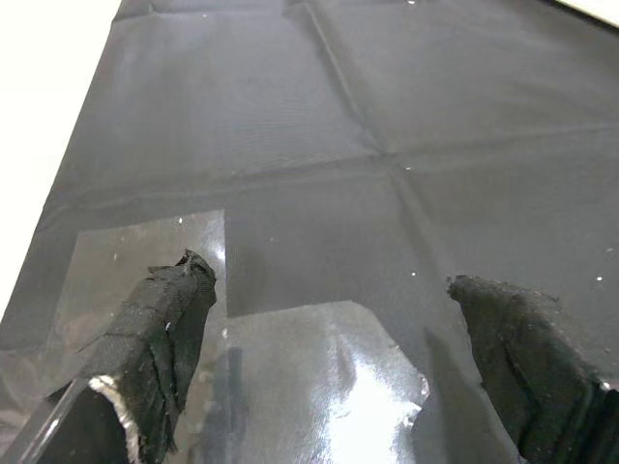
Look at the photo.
the spot at <537, 38> camera distance (millimeters) ... 256
distance from camera to the spot at <319, 271> (millimeters) ... 150
d_depth(the spot at <344, 40>, the spot at <426, 364>) (millimeters) ... 139
the spot at <517, 439> distance from viewpoint (millimeters) ... 76
the spot at <11, 365> distance from lens (millimeters) ... 129
the spot at <98, 108> distance from lens (millimeters) ... 220
3D distance between the spot at <319, 271> and the spot at <344, 40> (millimeters) ... 187
